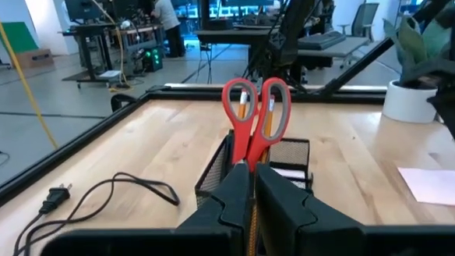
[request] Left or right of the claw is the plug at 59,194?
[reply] left
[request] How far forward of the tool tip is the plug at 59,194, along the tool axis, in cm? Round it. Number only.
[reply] 20
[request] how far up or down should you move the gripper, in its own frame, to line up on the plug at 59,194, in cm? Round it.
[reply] down by 15
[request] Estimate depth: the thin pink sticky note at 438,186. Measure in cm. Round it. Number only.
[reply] 35
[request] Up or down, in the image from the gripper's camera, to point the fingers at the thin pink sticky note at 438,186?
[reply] down
